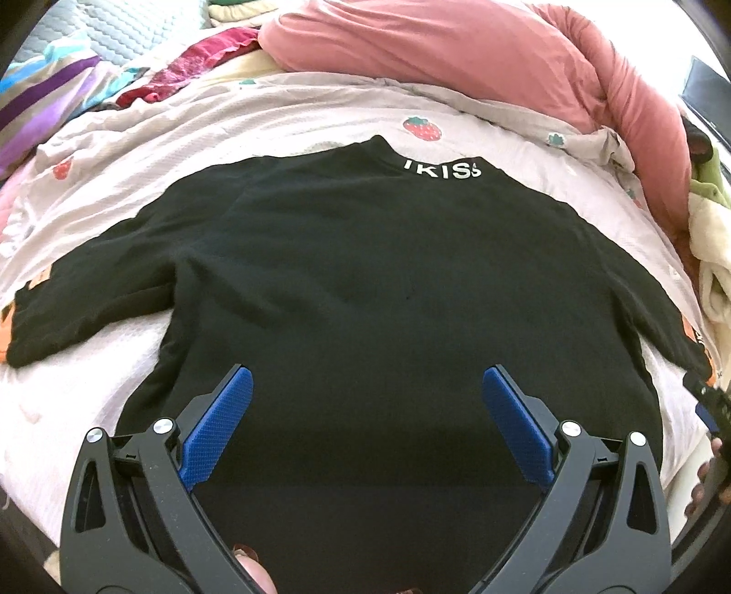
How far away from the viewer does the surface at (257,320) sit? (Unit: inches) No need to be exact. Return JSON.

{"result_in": 6}

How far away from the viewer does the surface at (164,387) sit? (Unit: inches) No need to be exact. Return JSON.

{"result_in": 5}

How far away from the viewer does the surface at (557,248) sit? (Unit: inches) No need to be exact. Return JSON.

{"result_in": 9}

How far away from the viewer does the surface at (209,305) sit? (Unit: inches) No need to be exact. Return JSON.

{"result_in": 6}

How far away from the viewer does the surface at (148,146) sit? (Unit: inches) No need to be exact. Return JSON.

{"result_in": 11}

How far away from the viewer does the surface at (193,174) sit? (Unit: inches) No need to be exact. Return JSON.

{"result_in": 8}

